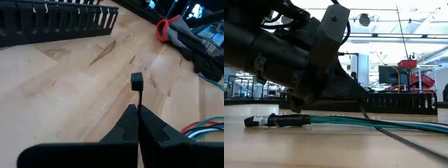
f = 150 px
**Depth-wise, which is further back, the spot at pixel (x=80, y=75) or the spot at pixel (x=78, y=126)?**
The spot at pixel (x=80, y=75).

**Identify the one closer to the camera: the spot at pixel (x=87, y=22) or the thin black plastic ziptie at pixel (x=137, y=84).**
The thin black plastic ziptie at pixel (x=137, y=84).

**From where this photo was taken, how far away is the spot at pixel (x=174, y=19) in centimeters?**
Around 36.9 centimeters.

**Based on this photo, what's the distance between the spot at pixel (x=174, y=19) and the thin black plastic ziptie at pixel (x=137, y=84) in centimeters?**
Around 35.1 centimeters.

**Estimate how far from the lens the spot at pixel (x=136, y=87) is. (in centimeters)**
Around 9.4 centimeters.

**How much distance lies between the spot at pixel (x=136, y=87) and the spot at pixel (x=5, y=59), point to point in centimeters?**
Around 13.2 centimeters.

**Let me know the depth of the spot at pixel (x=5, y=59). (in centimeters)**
Around 15.1 centimeters.

